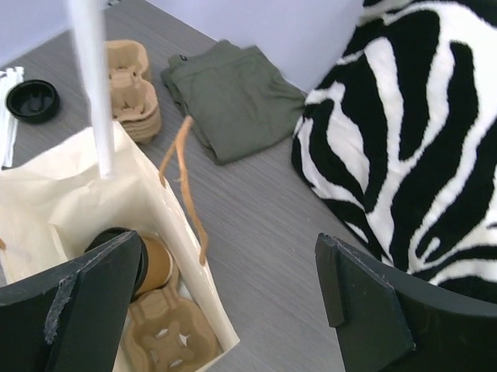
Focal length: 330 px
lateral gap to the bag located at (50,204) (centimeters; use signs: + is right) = -17.9
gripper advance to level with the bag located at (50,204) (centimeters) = 12.2
